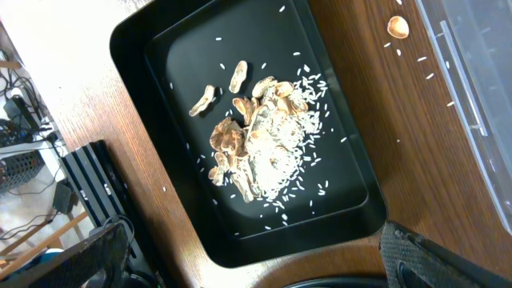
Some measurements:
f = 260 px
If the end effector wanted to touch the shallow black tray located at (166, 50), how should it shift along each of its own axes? 9.7 cm to the left; 4.0 cm up; 22.3 cm forward
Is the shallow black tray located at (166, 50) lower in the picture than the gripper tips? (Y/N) N
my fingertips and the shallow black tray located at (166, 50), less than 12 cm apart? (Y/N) N
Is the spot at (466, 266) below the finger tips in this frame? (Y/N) Y
